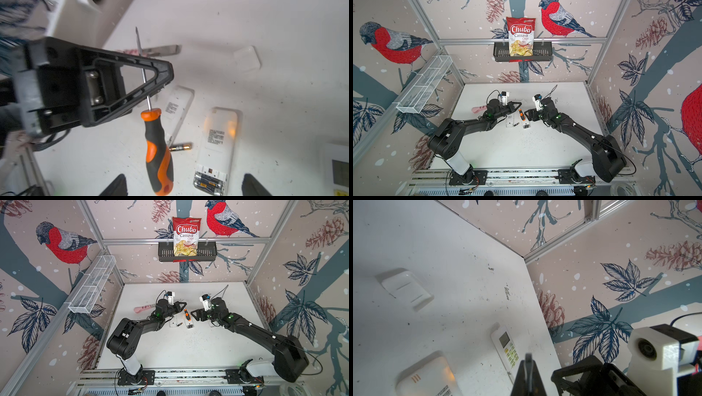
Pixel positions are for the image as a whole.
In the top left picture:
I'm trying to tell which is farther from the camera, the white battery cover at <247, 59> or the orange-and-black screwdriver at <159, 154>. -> the white battery cover
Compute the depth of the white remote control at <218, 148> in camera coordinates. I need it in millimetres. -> roughly 237 mm
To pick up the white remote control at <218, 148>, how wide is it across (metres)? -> roughly 0.052 m
